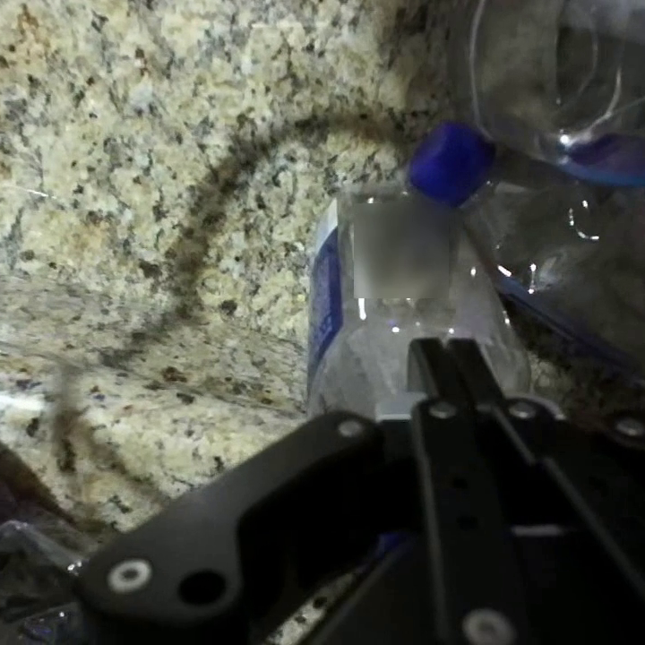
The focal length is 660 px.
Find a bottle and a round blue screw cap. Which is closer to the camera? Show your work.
Bottle: at (639, 90), depth ≈ 15.4 cm
Round blue screw cap: at (452, 159), depth ≈ 24.9 cm
Depths: 15.4 < 24.9
Answer: bottle
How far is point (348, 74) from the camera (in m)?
0.284
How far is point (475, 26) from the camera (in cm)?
23.0
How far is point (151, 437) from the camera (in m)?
0.210
